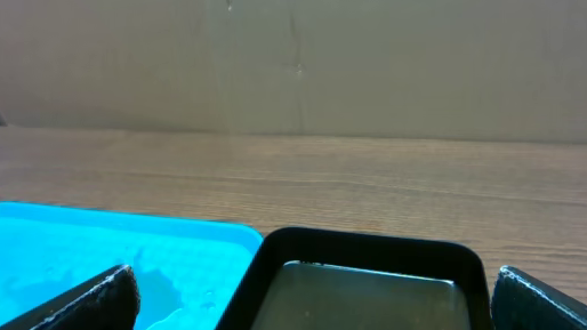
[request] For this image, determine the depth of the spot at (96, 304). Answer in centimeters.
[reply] 8.2 cm
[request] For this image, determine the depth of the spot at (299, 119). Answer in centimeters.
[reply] 64.5 cm
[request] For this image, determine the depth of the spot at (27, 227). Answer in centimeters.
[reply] 46.9 cm
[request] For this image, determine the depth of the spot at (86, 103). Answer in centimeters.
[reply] 79.1 cm
